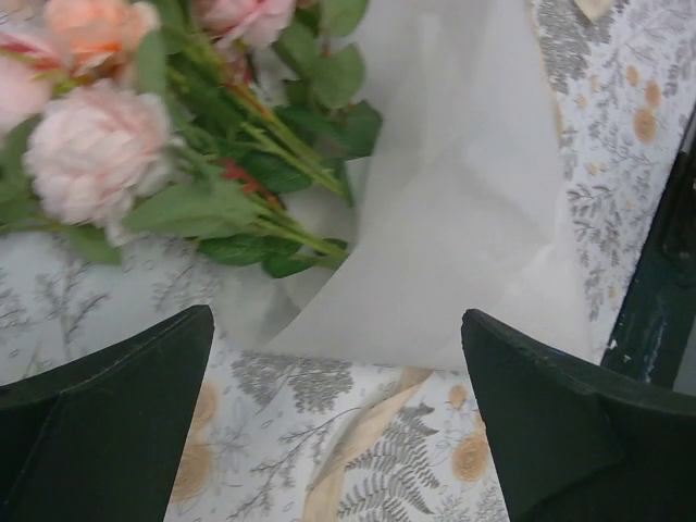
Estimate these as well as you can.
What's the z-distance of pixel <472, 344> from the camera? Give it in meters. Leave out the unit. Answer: 0.137
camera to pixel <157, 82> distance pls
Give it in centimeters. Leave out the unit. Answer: 20.1
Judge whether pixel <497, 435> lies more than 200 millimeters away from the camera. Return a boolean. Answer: false
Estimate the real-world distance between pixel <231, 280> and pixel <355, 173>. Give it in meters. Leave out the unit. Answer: 0.109
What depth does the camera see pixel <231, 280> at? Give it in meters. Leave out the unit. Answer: 0.281
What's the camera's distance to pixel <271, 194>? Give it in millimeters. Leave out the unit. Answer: 266
